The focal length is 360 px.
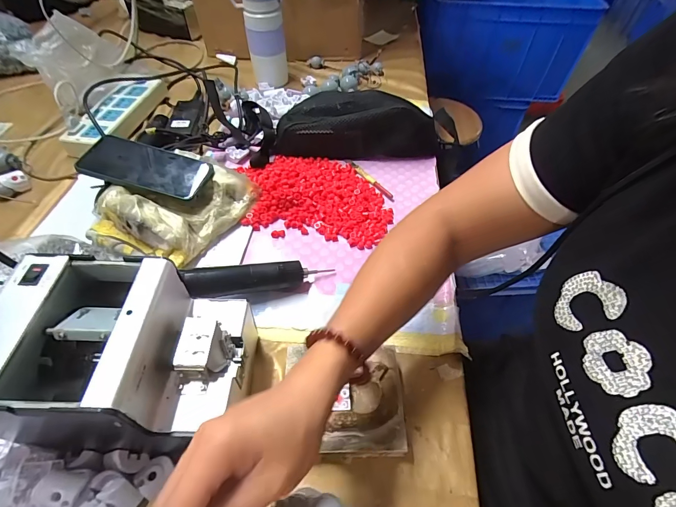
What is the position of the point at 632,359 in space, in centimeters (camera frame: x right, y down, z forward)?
(15.2, 5.4, 18.8)

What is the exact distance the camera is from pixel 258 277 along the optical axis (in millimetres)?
437

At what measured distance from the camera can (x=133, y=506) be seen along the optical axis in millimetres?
312

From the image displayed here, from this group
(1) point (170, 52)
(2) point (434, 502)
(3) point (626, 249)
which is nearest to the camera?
(3) point (626, 249)

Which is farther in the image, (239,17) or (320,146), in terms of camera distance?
(239,17)

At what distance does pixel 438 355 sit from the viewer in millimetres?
411

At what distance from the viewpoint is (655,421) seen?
175 millimetres

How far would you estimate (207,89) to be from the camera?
27.31 inches

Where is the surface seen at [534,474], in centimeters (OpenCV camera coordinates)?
(17.4, 19.6, 32.4)

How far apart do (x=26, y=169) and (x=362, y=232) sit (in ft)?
2.070

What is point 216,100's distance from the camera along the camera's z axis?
70.1 cm

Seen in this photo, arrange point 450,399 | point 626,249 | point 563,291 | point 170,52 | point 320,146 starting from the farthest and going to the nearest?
point 170,52, point 320,146, point 450,399, point 563,291, point 626,249

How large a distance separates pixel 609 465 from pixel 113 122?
859 mm

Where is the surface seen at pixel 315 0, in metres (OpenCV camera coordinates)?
(-0.053, -0.594, 0.855)

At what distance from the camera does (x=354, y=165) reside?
62.8cm

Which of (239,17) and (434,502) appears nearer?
(434,502)

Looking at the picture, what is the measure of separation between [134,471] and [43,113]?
32.34 inches

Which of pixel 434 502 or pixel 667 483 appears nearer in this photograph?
pixel 667 483

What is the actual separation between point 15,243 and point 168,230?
0.175 meters

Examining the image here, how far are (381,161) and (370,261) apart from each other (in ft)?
1.216

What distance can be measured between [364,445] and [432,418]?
8.2 centimetres

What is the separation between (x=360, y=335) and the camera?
10.15 inches

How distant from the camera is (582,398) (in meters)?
0.203
